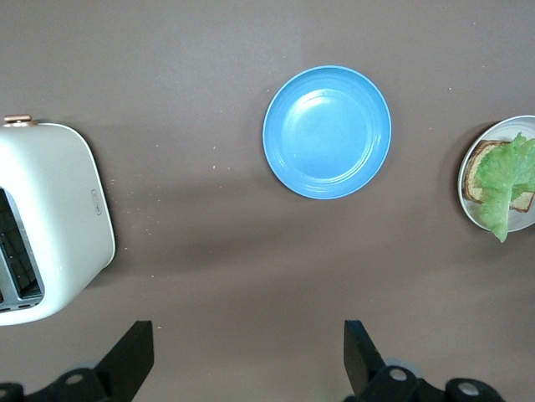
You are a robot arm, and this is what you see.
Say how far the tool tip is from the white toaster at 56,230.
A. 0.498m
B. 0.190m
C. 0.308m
C
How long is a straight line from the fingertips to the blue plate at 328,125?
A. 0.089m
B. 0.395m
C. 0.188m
B
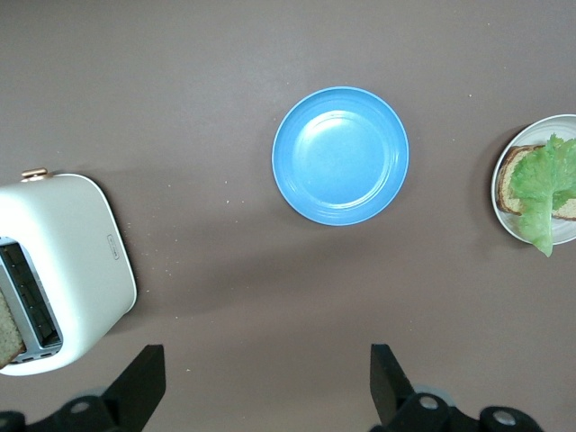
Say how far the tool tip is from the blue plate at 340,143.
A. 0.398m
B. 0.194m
A
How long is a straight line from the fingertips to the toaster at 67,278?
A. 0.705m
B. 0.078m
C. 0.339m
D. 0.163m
C
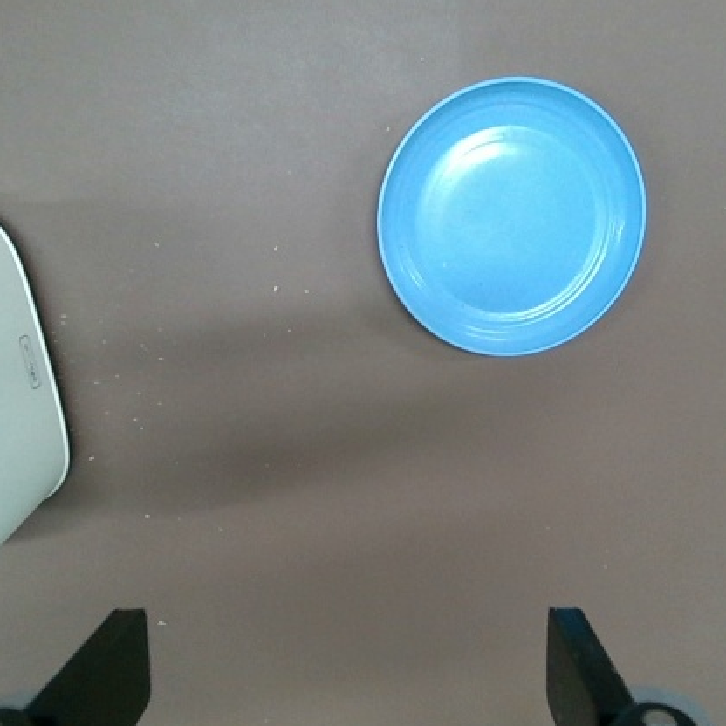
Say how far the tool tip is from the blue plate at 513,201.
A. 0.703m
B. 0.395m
B
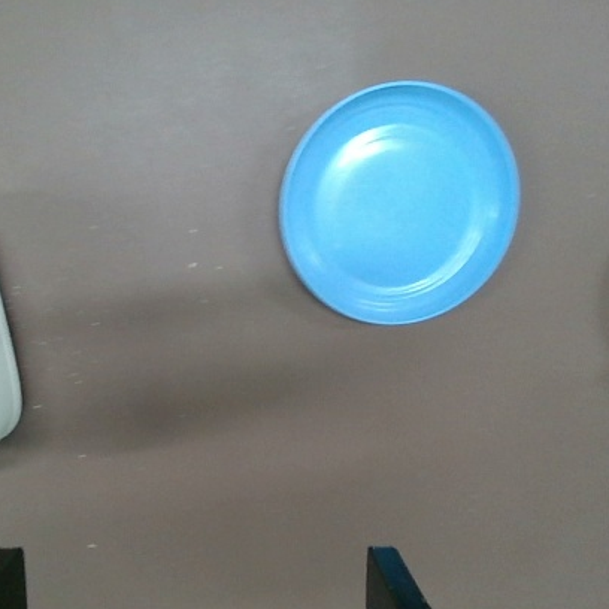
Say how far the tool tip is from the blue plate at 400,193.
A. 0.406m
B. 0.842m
A
